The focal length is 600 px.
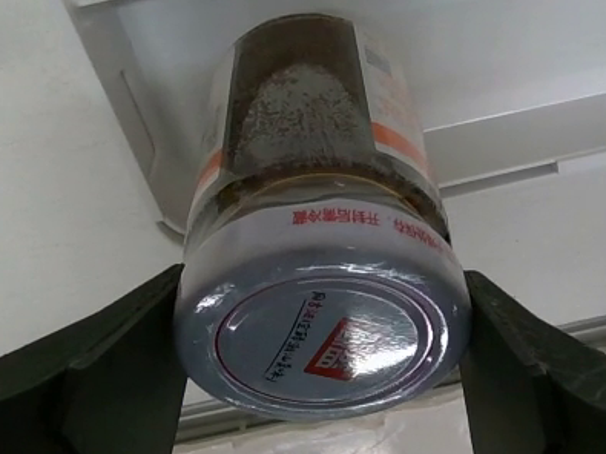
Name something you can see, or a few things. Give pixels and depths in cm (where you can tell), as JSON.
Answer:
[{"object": "white ribbed plastic tray", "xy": [589, 8], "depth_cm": 19.8}, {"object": "squat clear-walled jar", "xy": [313, 132]}]

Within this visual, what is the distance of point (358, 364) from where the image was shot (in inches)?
4.98

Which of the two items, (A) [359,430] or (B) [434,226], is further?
(A) [359,430]

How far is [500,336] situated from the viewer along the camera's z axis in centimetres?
10.1

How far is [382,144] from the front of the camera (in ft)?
0.44

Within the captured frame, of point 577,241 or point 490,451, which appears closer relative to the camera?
point 490,451

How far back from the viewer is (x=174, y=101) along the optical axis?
0.21m

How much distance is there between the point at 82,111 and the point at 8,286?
9.2cm

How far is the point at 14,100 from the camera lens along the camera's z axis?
0.700 feet

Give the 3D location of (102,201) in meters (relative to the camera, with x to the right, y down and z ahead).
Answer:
(-0.078, -0.010, 0.240)

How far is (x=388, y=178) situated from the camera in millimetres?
124

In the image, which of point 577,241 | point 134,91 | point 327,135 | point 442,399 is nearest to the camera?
point 327,135

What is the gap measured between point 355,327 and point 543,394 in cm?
4.6

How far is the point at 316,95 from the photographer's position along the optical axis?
0.480 ft

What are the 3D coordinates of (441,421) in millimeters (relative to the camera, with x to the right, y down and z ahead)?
(78, 110, 337)

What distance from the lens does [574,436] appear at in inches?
2.69

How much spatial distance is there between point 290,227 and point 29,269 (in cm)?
18.5

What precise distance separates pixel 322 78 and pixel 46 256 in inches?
6.23
